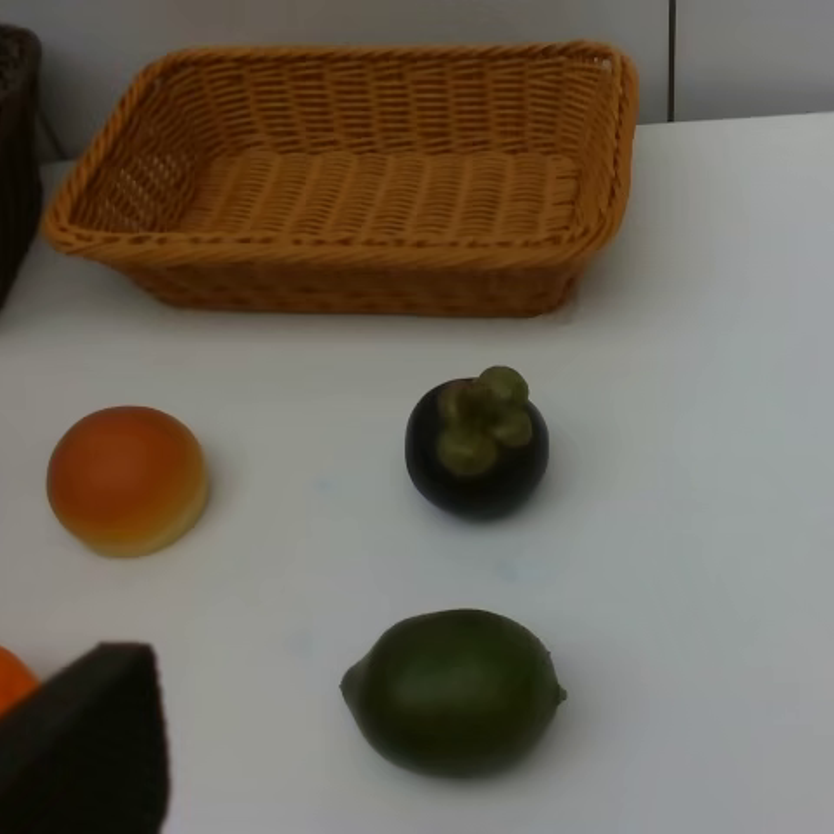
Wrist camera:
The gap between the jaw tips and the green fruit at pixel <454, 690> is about 251 mm.
